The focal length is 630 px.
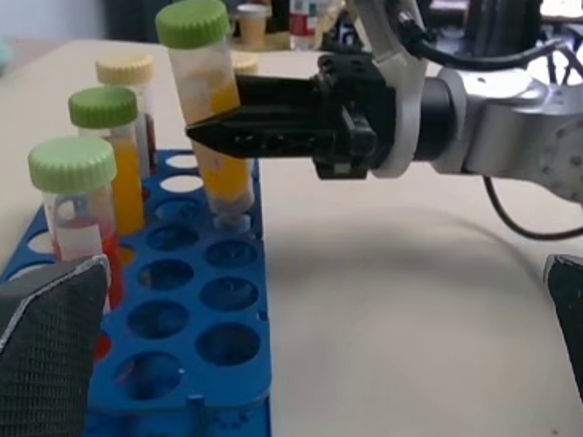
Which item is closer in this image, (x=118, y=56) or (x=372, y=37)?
(x=372, y=37)

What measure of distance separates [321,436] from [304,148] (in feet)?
0.453

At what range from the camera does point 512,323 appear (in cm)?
34.3

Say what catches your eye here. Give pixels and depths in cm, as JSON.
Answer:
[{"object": "yellow tube", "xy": [207, 102], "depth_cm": 30.6}]

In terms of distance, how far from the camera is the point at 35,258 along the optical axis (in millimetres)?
314

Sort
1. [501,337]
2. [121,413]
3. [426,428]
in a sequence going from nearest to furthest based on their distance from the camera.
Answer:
1. [121,413]
2. [426,428]
3. [501,337]

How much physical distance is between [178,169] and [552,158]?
0.738 ft

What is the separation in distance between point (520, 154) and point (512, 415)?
0.140 meters

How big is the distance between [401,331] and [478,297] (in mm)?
59

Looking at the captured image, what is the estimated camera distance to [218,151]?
316 millimetres

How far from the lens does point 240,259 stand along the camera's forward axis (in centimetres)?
32.9

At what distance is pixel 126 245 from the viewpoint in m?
0.327

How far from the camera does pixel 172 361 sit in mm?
252

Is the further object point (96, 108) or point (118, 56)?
point (118, 56)

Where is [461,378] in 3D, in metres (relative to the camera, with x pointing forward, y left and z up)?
(0.306, -0.083, -0.078)

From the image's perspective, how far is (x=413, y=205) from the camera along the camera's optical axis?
18.11 inches

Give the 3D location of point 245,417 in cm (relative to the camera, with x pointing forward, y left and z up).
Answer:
(27.5, 2.0, -8.8)

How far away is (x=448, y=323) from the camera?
34.3cm
